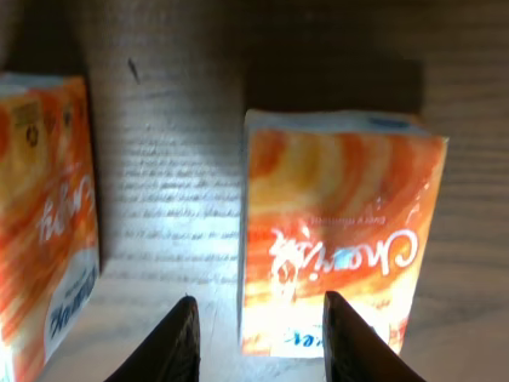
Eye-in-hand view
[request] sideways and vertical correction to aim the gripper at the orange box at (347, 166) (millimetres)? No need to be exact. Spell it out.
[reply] right by twenty-three millimetres; up by thirty-five millimetres
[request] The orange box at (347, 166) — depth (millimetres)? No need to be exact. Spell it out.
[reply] ninety-seven millimetres
